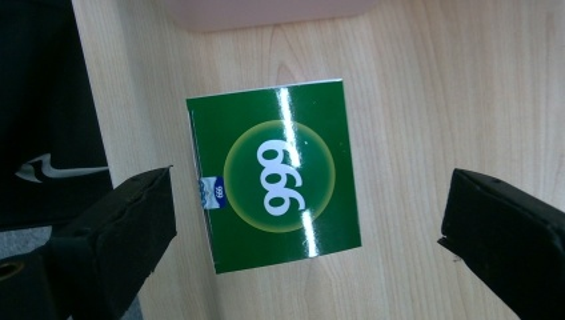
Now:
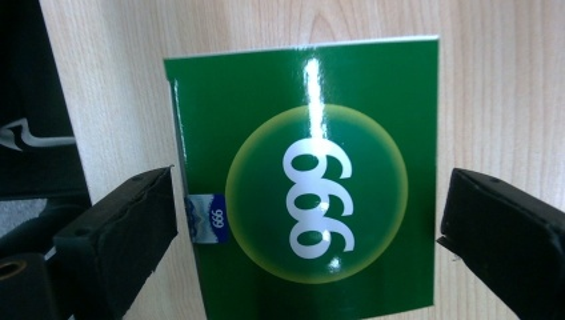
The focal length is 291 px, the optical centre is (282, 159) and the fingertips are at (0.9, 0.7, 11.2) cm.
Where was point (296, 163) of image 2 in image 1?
[265, 155]
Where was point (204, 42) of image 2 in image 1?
[201, 85]
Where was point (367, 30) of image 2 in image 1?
[316, 73]
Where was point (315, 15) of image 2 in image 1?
[279, 65]
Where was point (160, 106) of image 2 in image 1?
[170, 132]
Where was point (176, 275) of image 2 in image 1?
[183, 264]
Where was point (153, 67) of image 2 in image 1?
[165, 105]
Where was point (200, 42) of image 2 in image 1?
[199, 86]
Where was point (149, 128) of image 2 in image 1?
[162, 149]
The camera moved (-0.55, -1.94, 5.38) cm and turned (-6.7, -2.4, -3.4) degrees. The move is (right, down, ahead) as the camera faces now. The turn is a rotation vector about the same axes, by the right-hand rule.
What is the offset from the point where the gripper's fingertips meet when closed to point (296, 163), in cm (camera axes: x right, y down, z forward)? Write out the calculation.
Match in image 1: (265, 155)
Lens distortion: small
Without the rotation = (265, 155) rotated by (6.7, 2.4, 3.4) degrees = (278, 120)
Parallax in y = 120 - 163 = -43 px
Pixels from centre = 120 - 159 = -39 px
Depth = (focal length * move down - pixels from centre * move ahead) / parallax = (291 * (-1.94) - (-39) * 5.38) / (-43) = (-564.54 - (-209.82)) / (-43) = -354.72 / (-43) = 8.2 cm
Right of the camera = (x - centre x) * depth / focal length = (296 - 282) * 8.2 / 291 = 0.4 cm
Down from the camera = (y - centre y) * depth / focal length = (163 - 159) * 8.2 / 291 = 0.1 cm
Offset = (right, down, depth) - fingertips = (0.4, 0.1, 8.2) - (0.9, 0.7, 11.2) = (-0.5, -0.6, -3.0) cm
Would closing now pinch that exact spot? maybe
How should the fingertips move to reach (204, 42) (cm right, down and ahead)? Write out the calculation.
Match in image 1: (201, 85)
Lens distortion: small, but the parallax is too slight for a reliable depth
Depth by eye: about 14.3 cm
Right of the camera = (x - centre x) * depth / focal length = (204 - 282) * 14.3 / 291 = -3.8 cm
Down from the camera = (y - centre y) * depth / focal length = (42 - 159) * 14.3 / 291 = -5.7 cm
Offset = (right, down, depth) - fingertips = (-3.8, -5.7, 14.3) - (0.9, 0.7, 11.2) = (-4.7, -6.4, 3.1) cm
Would closing now pinch that exact spot? no
